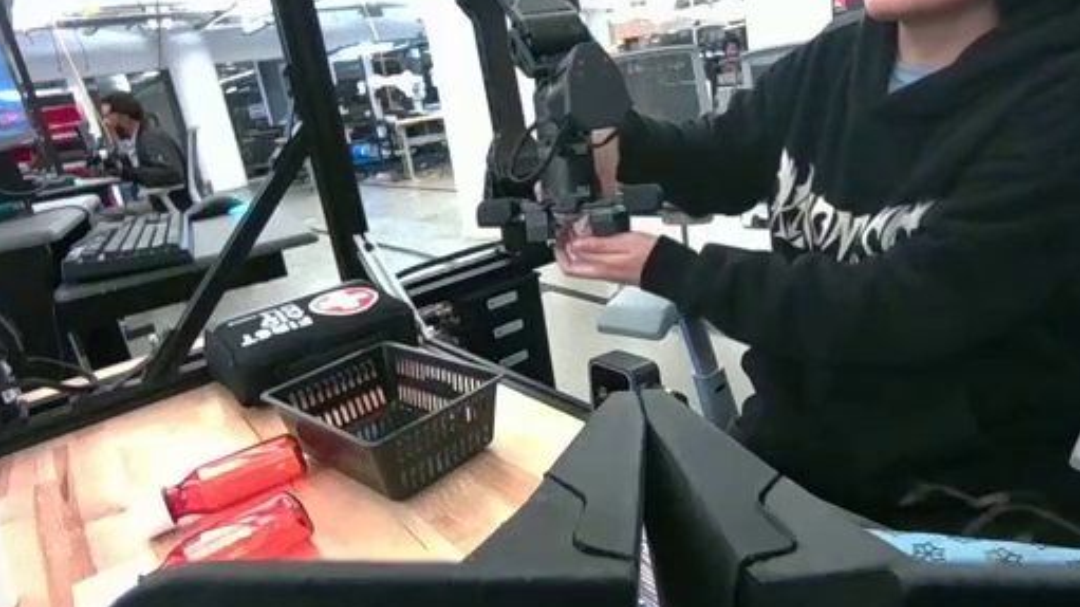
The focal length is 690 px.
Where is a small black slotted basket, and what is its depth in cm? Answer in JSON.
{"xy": [387, 413], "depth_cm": 57.7}
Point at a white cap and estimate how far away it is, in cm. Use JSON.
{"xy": [146, 510], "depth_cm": 48.1}
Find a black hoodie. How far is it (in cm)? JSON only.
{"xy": [926, 307], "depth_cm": 50.1}
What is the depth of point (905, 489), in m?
0.56
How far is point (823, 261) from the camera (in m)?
0.55
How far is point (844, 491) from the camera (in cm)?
59.1
